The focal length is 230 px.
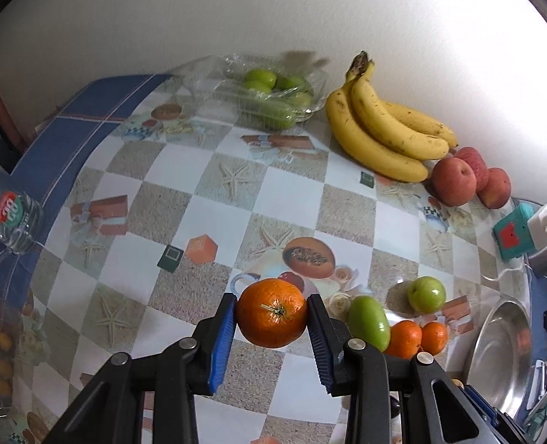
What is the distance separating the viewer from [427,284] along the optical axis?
0.619 feet

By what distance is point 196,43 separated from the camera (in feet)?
1.030

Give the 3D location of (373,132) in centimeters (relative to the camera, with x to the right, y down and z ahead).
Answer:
(12.6, -11.4, 26.1)

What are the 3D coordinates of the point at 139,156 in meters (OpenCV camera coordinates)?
(-0.168, -0.085, 0.251)

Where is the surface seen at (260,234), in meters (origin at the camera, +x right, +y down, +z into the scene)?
(-0.012, 0.012, 0.229)

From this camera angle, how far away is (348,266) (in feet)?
0.734

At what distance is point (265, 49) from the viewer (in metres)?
0.312

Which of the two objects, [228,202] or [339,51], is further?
[339,51]

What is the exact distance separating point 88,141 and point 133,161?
0.134 m

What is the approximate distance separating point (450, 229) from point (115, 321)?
0.422 metres

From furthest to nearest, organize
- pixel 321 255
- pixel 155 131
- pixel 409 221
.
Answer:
pixel 155 131 → pixel 409 221 → pixel 321 255

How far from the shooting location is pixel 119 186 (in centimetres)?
23.2

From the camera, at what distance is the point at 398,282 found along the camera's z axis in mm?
221

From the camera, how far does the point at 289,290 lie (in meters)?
0.110

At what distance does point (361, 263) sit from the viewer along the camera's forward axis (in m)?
0.226

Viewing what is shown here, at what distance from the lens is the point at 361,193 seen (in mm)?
264

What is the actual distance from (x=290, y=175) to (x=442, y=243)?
219mm

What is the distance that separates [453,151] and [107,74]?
750 millimetres

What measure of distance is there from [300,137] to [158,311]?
269mm

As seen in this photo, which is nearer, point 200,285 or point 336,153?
point 200,285

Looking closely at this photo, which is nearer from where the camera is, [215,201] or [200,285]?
[200,285]

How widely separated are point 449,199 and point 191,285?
0.349 meters

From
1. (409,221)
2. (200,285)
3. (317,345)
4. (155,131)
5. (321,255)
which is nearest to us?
(317,345)
